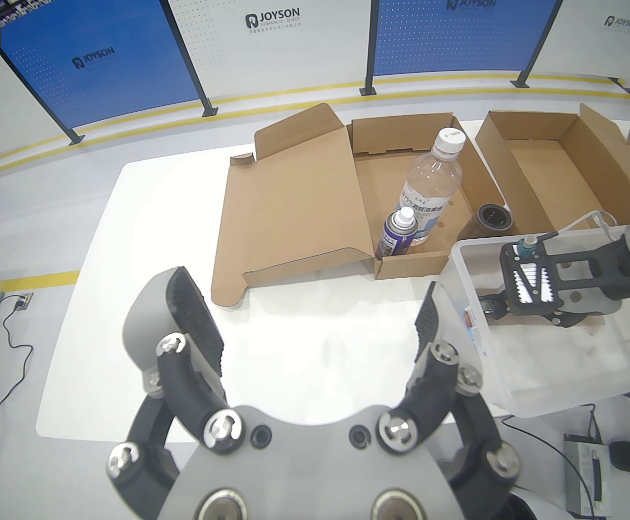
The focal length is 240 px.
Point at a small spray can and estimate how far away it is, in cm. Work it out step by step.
Location: (401, 224)
Endpoints: (383, 230), (412, 238)
Apparent size = sqrt((412 - 383)**2 + (238 - 230)**2) = 30 px
True size ~ 4.0 cm
Depth = focal length * true size / apparent size = 240 * 4.0 / 30 = 32.0 cm
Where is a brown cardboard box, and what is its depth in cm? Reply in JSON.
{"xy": [554, 167], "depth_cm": 45.7}
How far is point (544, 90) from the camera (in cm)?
192.7
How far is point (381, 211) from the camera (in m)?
0.442
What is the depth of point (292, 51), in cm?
184.9
